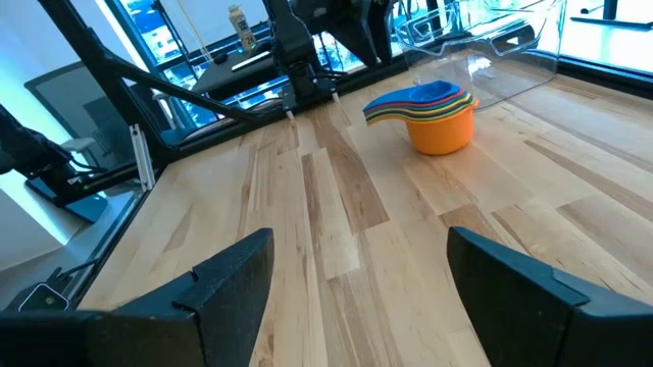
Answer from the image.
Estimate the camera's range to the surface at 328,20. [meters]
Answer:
Roughly 0.378 m
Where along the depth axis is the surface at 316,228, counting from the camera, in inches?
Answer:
Roughly 15.1 in
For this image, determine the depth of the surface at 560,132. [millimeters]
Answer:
Roughly 375 mm
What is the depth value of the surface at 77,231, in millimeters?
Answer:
Roughly 676 mm
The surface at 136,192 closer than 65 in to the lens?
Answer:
Yes
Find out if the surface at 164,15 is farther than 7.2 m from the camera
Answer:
No
